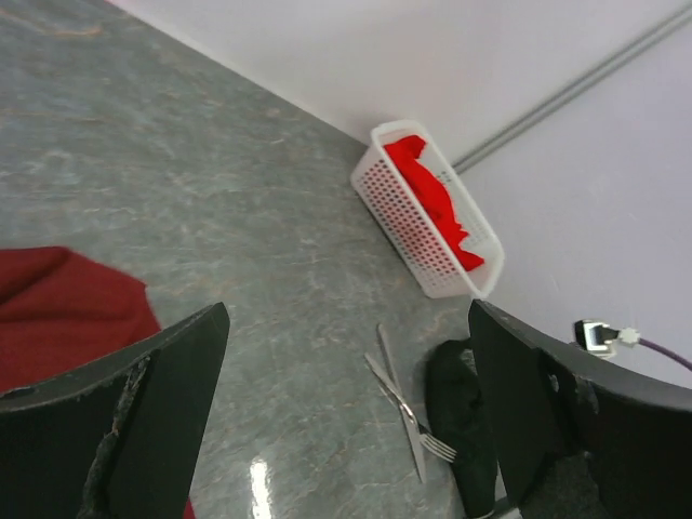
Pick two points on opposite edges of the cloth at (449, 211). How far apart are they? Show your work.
Physical size ≈ 30.2 cm
Endpoints: (401, 139), (483, 263)
Size in pixels = √((483 - 401)² + (263 - 139)²) = 149 px
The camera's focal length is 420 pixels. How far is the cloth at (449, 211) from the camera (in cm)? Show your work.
Depth = focal length · physical size / size in pixels = 420 · 30.2 / 149 = 85.1 cm
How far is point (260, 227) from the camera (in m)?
0.56
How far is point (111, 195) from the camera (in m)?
0.43
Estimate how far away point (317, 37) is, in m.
0.68
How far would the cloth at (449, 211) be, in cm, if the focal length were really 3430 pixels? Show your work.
Depth = focal length · physical size / size in pixels = 3430 · 30.2 / 149 = 695.2 cm
